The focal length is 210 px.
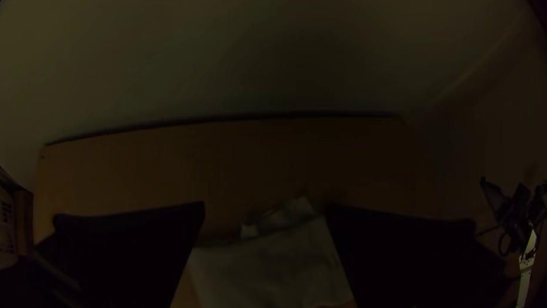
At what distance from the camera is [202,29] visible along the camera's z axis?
24.1 centimetres

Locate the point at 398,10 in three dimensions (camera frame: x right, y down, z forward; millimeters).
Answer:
(251, -281, 269)

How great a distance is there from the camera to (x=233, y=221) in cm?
35.2

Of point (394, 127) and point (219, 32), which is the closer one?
point (219, 32)

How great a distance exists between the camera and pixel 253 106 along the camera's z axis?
18.19 inches

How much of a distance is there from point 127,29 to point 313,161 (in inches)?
17.66

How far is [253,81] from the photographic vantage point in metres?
0.386

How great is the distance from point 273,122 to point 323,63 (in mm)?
183

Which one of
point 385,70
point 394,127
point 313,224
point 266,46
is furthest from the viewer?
point 394,127

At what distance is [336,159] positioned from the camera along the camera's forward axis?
0.496m

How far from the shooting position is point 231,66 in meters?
0.331

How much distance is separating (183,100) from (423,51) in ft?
2.061

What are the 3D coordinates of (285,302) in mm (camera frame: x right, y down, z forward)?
(26, 276, 307)

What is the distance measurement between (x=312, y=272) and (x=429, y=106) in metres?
0.979

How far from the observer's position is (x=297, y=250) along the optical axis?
1.168 feet

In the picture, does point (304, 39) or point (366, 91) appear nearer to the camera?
point (304, 39)

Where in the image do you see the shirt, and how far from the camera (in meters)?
(271,271), 0.326 meters

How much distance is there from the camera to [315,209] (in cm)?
41.5
